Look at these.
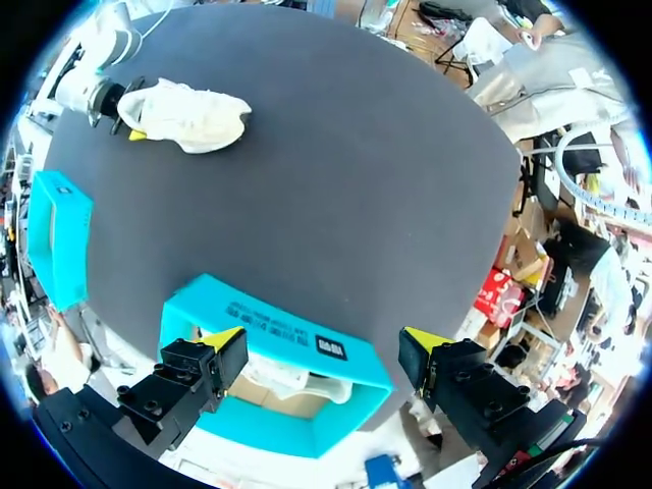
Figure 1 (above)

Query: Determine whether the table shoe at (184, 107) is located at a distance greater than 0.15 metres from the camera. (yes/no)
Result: yes
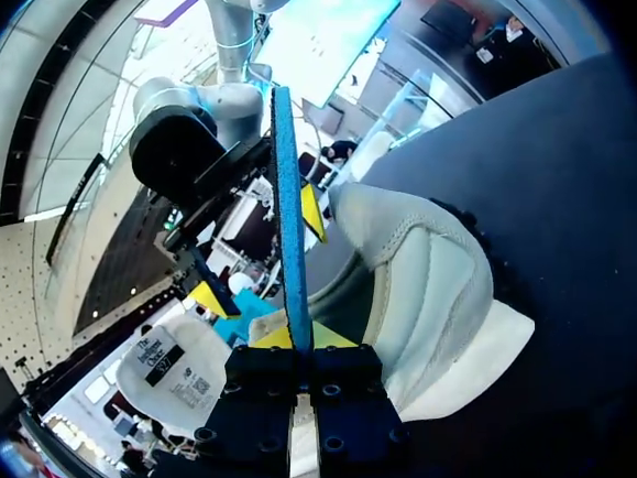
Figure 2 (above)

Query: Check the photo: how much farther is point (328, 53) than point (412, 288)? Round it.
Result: about 1.11 metres
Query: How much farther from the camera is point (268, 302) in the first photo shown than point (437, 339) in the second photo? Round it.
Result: 0.30 metres
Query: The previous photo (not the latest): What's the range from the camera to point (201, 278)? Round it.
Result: about 0.34 metres
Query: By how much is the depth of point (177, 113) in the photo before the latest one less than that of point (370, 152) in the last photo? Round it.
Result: 1.35 metres
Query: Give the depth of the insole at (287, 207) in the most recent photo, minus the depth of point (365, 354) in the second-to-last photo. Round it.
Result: -0.28 metres
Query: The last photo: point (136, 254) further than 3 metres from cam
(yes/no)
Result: yes
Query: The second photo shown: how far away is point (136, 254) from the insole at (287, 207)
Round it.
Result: about 8.06 metres
